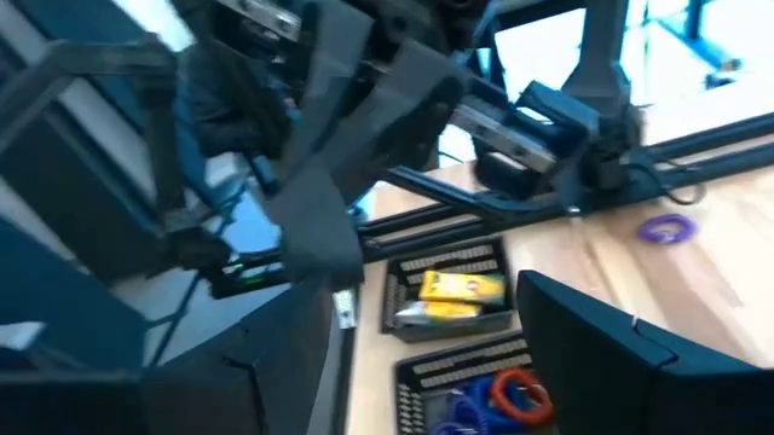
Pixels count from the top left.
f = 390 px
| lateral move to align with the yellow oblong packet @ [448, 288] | Right: 5.4 centimeters |
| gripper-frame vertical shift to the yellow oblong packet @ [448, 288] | Down: 19.1 centimeters |
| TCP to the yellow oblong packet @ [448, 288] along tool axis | 32.0 centimeters |
